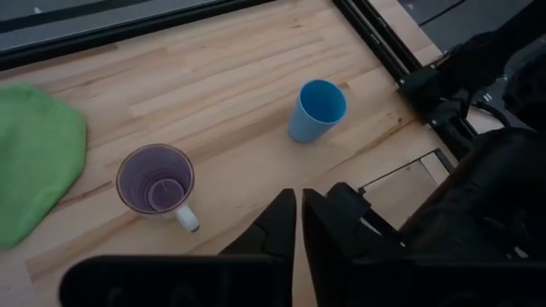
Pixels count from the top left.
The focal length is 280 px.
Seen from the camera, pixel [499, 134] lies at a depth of 21.6 centimeters.
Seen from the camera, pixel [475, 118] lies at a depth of 65.1 centimeters.
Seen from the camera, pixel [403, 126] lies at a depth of 58.4 centimeters.
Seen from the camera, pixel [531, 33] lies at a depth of 38.7 centimeters.
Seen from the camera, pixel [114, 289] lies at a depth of 3.5 centimeters.
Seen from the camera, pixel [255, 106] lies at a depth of 51.1 centimeters.
